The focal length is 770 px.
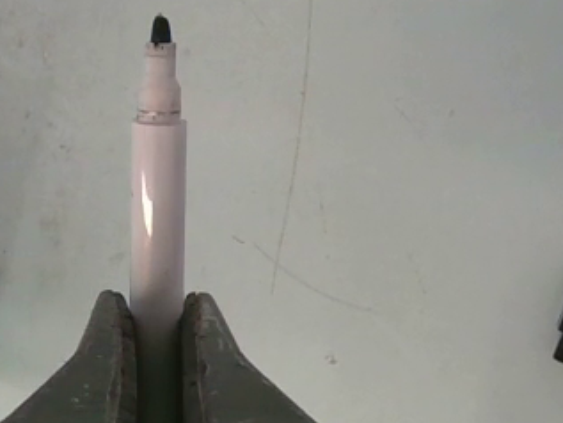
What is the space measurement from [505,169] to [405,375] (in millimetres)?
87

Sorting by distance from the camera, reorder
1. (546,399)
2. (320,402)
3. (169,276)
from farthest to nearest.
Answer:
(320,402), (546,399), (169,276)

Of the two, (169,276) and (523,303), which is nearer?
(169,276)

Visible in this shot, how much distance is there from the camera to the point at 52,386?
9.3cm

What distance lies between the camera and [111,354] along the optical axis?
10.4 cm

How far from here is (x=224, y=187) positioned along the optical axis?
0.330 metres

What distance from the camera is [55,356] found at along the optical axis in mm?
353

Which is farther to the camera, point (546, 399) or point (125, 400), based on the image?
point (546, 399)

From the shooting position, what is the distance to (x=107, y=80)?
0.347 m

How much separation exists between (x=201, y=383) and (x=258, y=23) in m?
0.252

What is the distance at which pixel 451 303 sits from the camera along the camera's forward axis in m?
0.305

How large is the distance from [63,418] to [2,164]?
304mm

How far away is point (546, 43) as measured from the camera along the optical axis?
0.297 metres

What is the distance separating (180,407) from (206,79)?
0.259 meters

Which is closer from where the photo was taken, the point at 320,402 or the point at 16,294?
the point at 320,402

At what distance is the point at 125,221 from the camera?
34.3 centimetres

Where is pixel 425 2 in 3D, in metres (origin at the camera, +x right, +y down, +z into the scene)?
(0.054, -0.081, 0.309)

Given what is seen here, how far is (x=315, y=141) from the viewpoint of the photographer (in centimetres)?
32.0

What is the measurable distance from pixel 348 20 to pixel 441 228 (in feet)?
0.299

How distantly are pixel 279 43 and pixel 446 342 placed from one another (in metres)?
0.138

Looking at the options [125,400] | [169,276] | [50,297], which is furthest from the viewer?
[50,297]

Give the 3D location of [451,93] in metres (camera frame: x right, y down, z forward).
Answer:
(0.064, -0.045, 0.306)

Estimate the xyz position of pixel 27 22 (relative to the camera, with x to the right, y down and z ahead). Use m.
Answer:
(-0.124, -0.092, 0.359)
